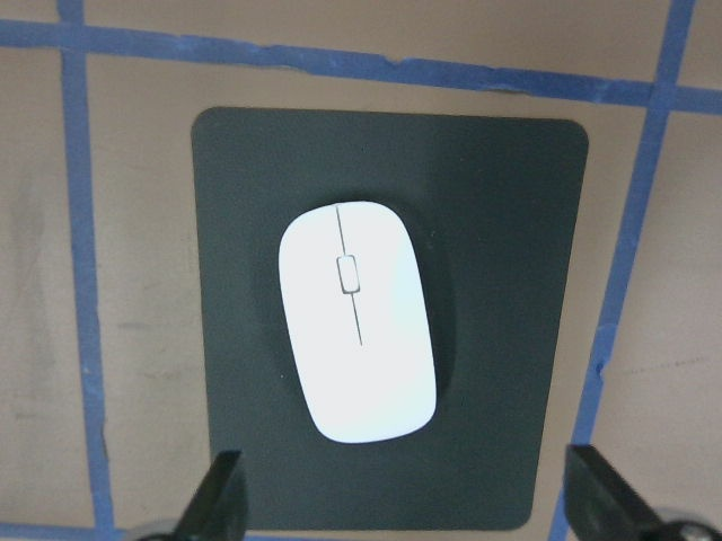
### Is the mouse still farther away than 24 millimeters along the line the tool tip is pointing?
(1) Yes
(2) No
(1) Yes

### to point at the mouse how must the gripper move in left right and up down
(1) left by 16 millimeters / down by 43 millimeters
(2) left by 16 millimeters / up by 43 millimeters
(2) left by 16 millimeters / up by 43 millimeters

